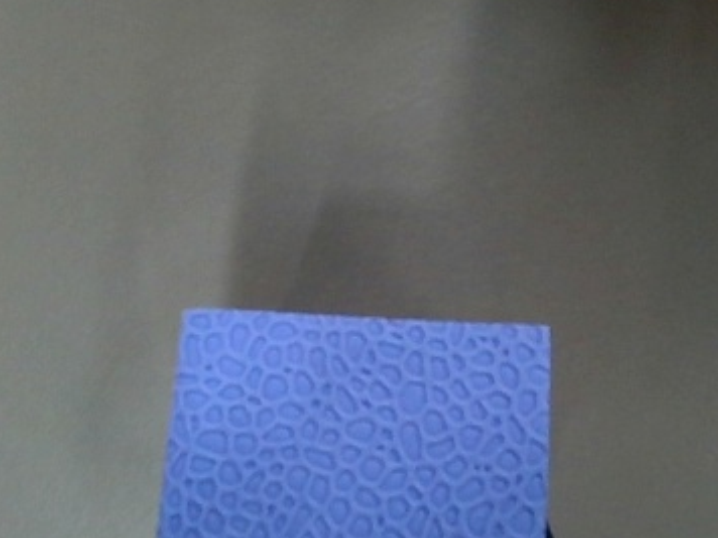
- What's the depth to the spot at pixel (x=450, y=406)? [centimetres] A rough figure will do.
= 12
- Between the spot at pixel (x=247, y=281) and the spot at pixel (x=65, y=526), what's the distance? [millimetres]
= 79
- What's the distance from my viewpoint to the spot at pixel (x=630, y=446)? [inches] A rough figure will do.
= 7
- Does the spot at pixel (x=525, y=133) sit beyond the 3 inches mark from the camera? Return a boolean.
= true
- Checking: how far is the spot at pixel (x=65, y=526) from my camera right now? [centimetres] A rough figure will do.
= 20
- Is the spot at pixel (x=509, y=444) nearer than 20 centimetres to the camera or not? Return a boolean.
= true
